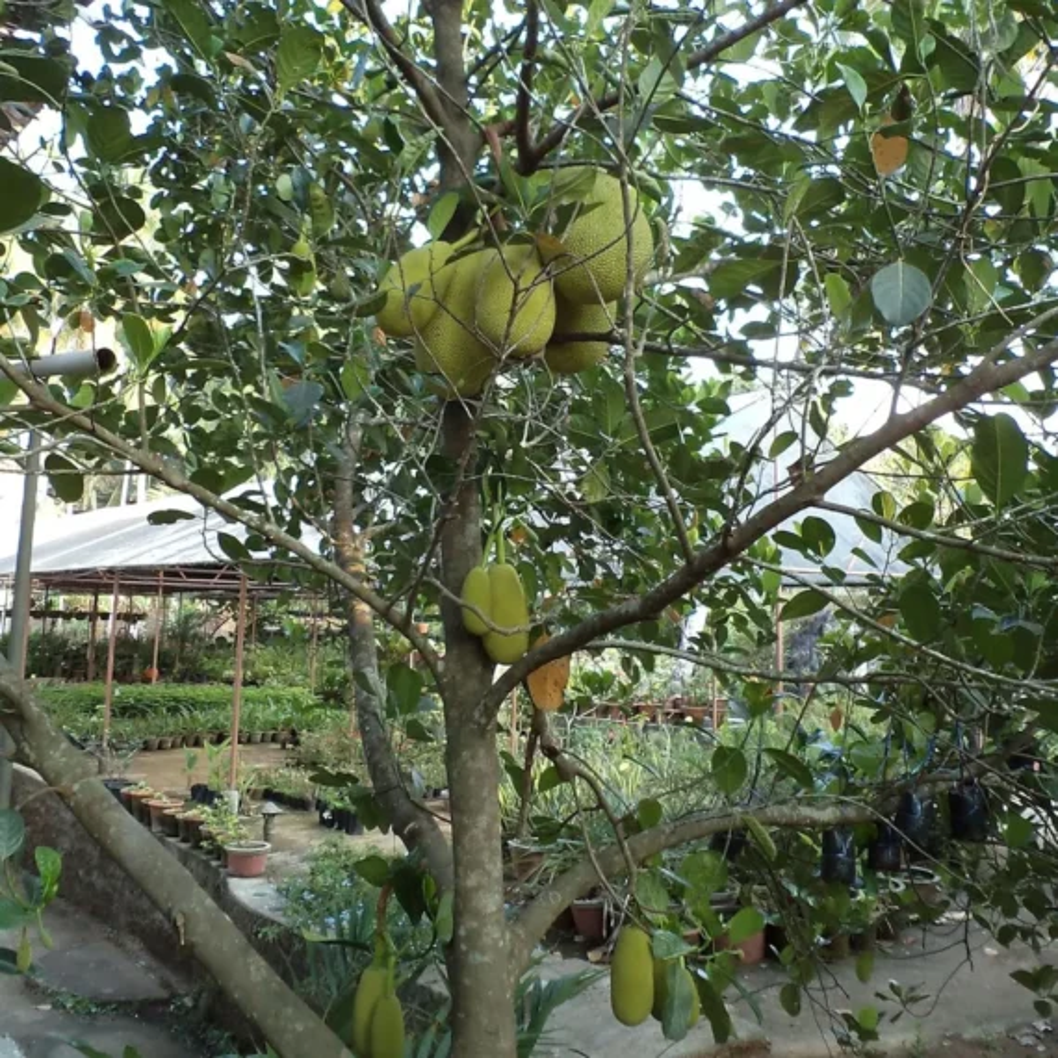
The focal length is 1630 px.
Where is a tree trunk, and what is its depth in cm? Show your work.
Pixel: (470, 791)
Edge pixels: (453, 401), (487, 1053)
Apparent span = √((487 − 453)² + (1053 − 401)²) = 653 px
Real span ≈ 143.6 cm
Depth = focal length × real span ÷ apparent span = 1630 × 143.6 ÷ 653 = 358.5 cm
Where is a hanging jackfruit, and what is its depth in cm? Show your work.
Pixel: (457, 331)
Edge pixels: (453, 394), (463, 257)
Apparent span = √((463 − 453)² + (394 − 257)²) = 137 px
Real span ≈ 29.4 cm
Depth = focal length × real span ÷ apparent span = 1630 × 29.4 ÷ 137 = 349.8 cm
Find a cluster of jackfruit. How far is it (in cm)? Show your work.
Pixel: (518, 294)
Edge pixels: (392, 336), (652, 242)
Apparent span = √((652 − 392)² + (336 − 242)²) = 276 px
Real span ≈ 57.4 cm
Depth = focal length × real span ÷ apparent span = 1630 × 57.4 ÷ 276 = 339.0 cm
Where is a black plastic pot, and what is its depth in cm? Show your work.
Pixel: (917, 825)
Edge pixels: (914, 793), (921, 858)
Apparent span = √((921 − 914)² + (858 − 793)²) = 65 px
Real span ≈ 18.0 cm
Depth = focal length × real span ÷ apparent span = 1630 × 18.0 ÷ 65 = 451.4 cm
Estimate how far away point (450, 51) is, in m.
3.85
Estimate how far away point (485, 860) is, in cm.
357.0
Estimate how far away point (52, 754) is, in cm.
346.4
